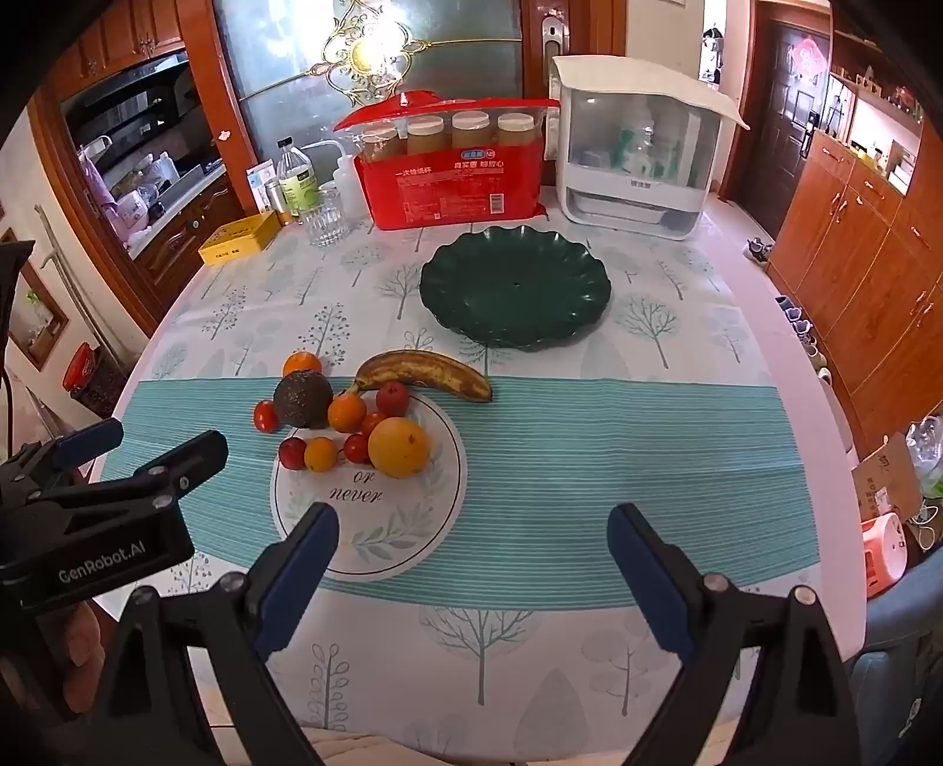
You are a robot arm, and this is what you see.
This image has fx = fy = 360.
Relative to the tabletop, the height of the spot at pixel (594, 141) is 15.5 centimetres.
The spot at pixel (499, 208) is 2.6 centimetres above the tabletop.
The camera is 30.7 centimetres above the tabletop.
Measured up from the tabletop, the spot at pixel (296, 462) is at 1.9 centimetres.
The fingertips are 17.8 centimetres off the tabletop.
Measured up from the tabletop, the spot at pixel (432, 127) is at 18.3 centimetres.
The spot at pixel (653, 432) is 0.0 centimetres above the tabletop.
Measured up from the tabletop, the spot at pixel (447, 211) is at 2.7 centimetres.
